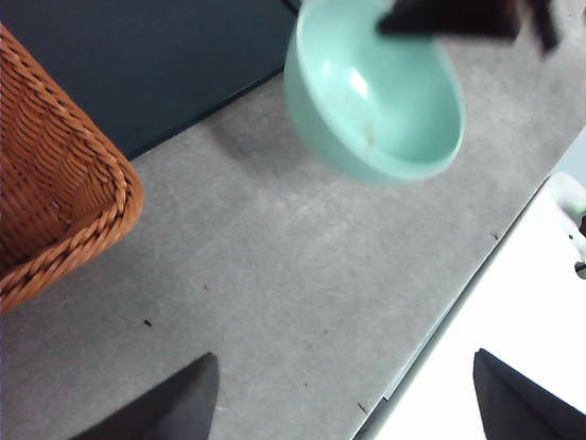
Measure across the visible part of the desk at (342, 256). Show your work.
Physical size ≈ 25.1 cm
Edge pixels: (179, 134), (432, 323)
Size in the image = √((432 − 179)² + (323 − 134)²) = 316 px
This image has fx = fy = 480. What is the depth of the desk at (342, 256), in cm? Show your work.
Distance = focal length × physical size ÷ size in the image = 480 × 25.1 ÷ 316 = 38.1 cm
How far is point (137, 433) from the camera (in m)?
0.084
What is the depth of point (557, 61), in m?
0.632
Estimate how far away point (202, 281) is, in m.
0.335
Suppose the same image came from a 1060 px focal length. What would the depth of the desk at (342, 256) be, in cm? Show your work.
Distance = focal length × physical size ÷ size in the image = 1060 × 25.1 ÷ 316 = 84.2 cm
